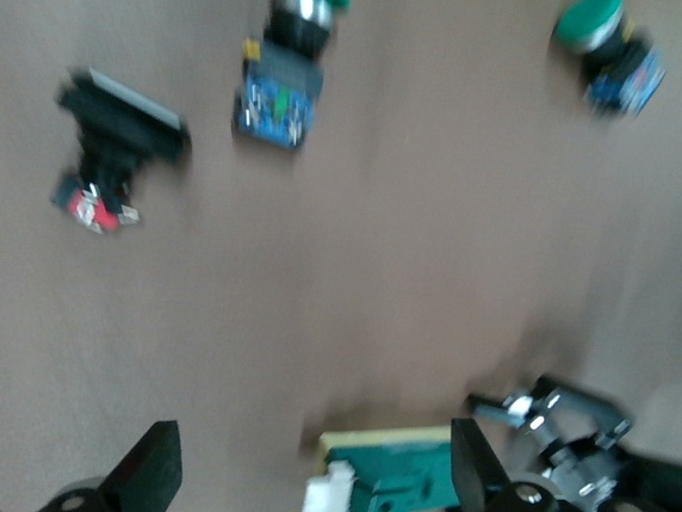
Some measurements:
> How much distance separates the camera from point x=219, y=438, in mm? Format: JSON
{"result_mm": 275}
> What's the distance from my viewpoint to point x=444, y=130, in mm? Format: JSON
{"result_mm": 282}
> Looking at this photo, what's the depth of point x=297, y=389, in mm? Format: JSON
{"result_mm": 286}
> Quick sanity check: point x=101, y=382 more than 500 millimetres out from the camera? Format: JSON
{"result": false}
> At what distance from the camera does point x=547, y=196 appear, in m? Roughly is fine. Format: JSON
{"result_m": 0.33}
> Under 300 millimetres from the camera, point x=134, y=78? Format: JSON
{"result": true}
